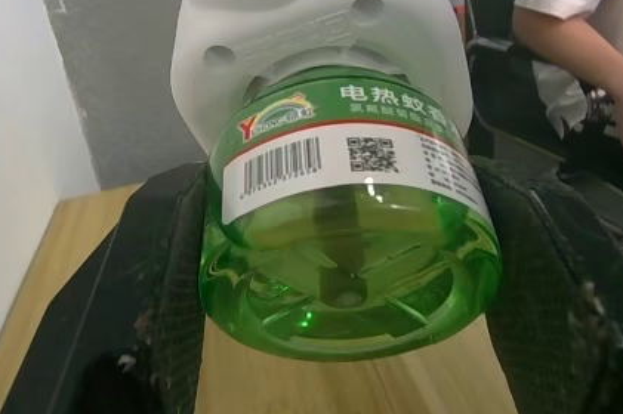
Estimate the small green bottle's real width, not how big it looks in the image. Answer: approx. 4 centimeters
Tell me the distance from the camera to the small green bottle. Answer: approx. 7 centimeters
